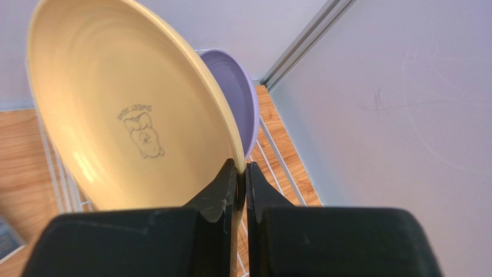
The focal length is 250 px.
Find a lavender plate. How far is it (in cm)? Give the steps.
Position in the image: (234, 92)
Edges: (216, 49), (257, 137)
Apparent span = sqrt((257 - 216)^2 + (137 - 49)^2) = 97 px
Actual span: about 14.7 cm
Distance = focal length * actual span / apparent span = 250 * 14.7 / 97 = 37.9 cm
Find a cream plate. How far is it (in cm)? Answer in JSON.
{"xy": [127, 115], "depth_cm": 18.0}
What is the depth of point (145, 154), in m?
0.189
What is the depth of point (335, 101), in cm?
52.3
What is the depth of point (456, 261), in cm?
40.6
